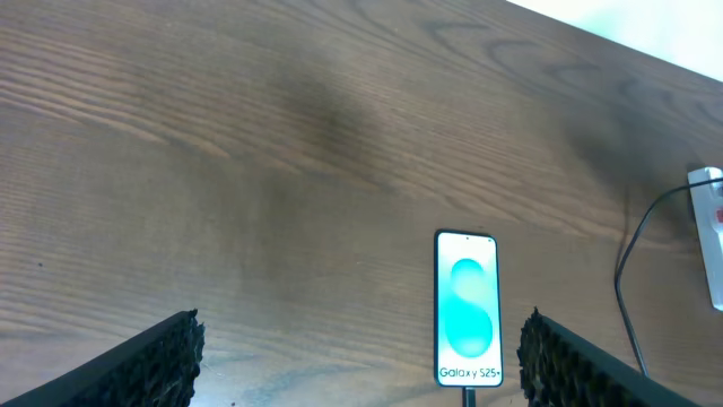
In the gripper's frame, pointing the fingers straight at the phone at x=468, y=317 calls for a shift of 11cm to the right and 21cm down.
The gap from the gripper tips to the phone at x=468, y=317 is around 32cm.
